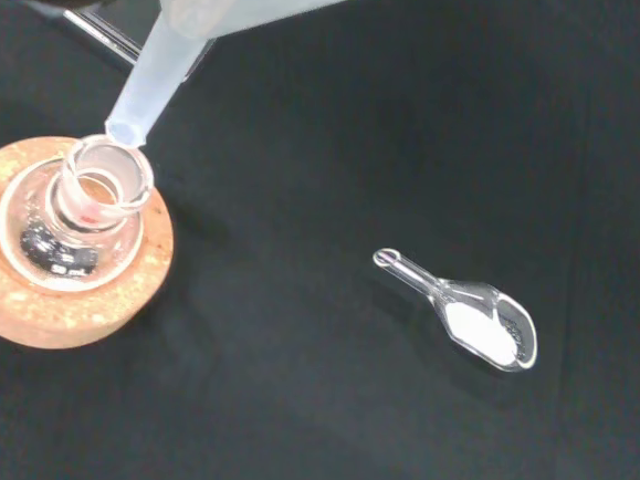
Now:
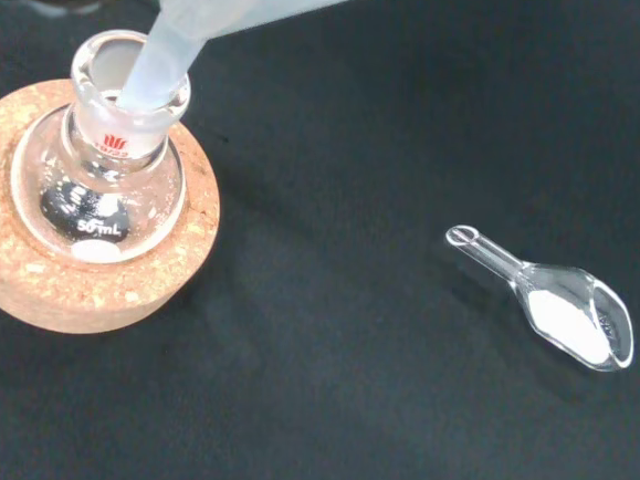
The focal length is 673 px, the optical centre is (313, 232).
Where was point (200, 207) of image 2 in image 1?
[156, 242]
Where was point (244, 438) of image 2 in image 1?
[195, 433]
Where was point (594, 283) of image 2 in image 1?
[498, 296]
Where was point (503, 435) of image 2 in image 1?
[420, 426]
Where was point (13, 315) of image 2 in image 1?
[0, 335]
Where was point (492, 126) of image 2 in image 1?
[418, 159]
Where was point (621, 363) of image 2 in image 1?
[524, 364]
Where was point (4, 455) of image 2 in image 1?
out of view
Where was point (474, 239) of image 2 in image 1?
[397, 260]
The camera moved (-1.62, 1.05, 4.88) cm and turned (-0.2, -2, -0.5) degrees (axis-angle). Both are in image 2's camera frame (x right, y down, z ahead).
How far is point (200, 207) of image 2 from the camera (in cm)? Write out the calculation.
In image 1: (156, 242)
Lens distortion: small
With the camera's turn undone = (156, 242) rotated by (0.2, 2, 0.5) degrees = (181, 238)
Parallax in y = 238 − 207 = 31 px
Pixels from centre = 238 − 232 = 6 px
Depth = (focal length × move down − pixels from centre × move ahead) / parallax = (673 × 1.05 − 6 × 4.88) / 31 = (706.65 − 29.28) / 31 = 677.37 / 31 = 21.9 cm
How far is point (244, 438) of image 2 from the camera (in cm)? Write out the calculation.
In image 1: (195, 433)
Lens distortion: small
With the camera's turn undone = (195, 433) rotated by (0.2, 2, 0.5) degrees = (217, 428)
Parallax in x = 217 − 244 = -27 px
Pixels from centre = 217 − 313 = -96 px
Depth = (focal length × move right − pixels from centre × move ahead) / parallax = (673 × (-1.62) − (-96) × 4.88) / (-27) = (-1090.26 − (-468.48)) / (-27) = -621.78 / (-27) = 23.0 cm
